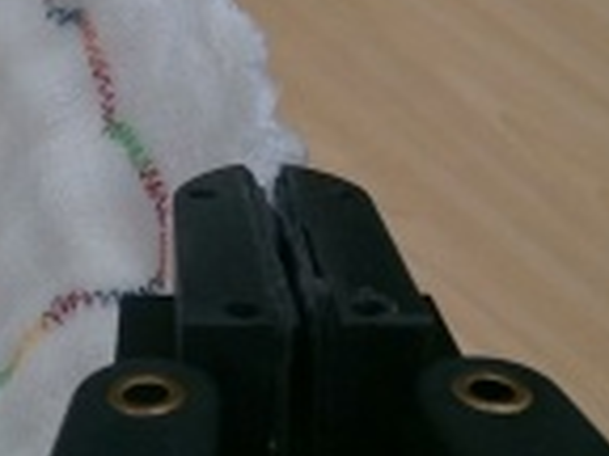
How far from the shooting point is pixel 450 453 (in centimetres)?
6.5

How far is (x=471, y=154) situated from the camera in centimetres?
29.6

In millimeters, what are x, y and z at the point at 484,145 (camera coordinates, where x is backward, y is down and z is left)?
(-300, -27, -56)

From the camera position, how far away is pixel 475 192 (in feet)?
0.941

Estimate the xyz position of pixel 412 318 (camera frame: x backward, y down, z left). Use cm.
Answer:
(-7.6, 0.7, -0.8)

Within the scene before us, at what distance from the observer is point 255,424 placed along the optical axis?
0.250 ft

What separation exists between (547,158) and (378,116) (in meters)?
0.056

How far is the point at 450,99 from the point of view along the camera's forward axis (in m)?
0.310

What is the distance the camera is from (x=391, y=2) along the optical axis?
1.093 feet

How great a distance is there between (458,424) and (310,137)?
8.64 inches

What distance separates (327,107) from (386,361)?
221mm

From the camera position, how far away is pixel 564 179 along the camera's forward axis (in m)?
0.300

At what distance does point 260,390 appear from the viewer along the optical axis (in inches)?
2.99

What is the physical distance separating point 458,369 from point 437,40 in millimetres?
267

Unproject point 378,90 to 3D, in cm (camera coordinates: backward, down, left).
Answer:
(-30.2, -4.5, -2.3)

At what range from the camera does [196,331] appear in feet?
0.246
